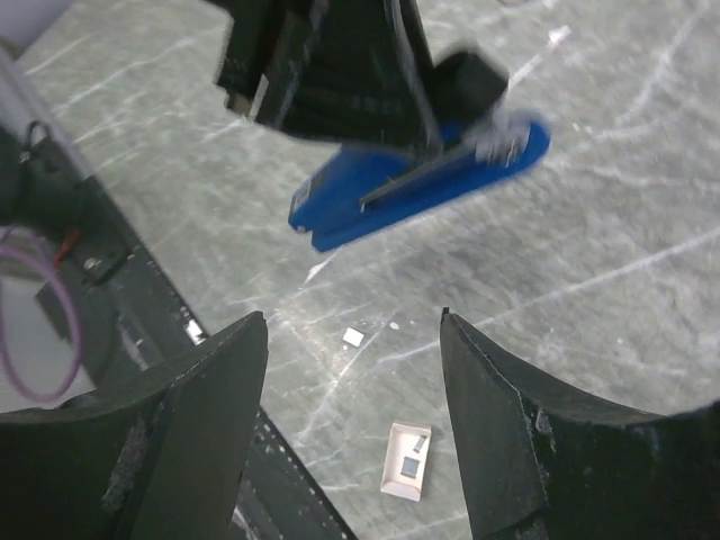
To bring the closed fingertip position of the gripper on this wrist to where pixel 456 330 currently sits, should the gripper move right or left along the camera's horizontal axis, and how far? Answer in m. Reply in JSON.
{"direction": "right", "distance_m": 0.030}

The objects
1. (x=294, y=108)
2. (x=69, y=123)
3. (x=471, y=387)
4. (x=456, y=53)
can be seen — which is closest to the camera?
(x=471, y=387)

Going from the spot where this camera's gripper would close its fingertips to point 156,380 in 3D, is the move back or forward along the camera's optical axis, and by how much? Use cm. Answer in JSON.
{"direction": "back", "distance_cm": 6.2}

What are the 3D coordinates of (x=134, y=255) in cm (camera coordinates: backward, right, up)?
(-45.0, -23.9, 1.2)

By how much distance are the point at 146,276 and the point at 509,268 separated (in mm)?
346

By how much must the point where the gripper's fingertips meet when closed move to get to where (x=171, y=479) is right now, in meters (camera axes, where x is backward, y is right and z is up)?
(0.071, -0.030, -0.019)

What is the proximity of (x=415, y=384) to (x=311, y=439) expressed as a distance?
0.100 m

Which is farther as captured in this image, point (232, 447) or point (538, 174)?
point (538, 174)

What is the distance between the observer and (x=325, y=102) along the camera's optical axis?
0.178 metres

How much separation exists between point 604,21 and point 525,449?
0.438 m

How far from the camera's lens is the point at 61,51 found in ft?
1.801

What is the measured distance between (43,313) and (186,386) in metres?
0.484

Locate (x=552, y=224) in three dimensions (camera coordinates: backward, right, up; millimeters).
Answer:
(-357, 149, 35)

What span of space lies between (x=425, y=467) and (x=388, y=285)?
0.484ft

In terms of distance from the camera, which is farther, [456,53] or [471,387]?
[456,53]

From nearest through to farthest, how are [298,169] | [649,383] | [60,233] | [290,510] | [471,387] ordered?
[471,387], [649,383], [290,510], [298,169], [60,233]

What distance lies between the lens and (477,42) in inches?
16.09

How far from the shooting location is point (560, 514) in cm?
6.1

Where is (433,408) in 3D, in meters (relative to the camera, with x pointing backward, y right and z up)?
(-0.349, 0.052, -0.111)

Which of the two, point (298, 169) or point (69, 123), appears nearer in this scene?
point (298, 169)

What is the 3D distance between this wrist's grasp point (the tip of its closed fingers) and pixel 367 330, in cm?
22.9

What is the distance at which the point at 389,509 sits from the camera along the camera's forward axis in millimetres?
341

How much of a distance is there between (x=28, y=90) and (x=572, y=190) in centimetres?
63.9

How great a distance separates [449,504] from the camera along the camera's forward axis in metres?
0.331

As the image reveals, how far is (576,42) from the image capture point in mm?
385

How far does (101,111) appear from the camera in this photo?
50.9 centimetres

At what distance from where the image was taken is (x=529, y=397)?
3.04 inches
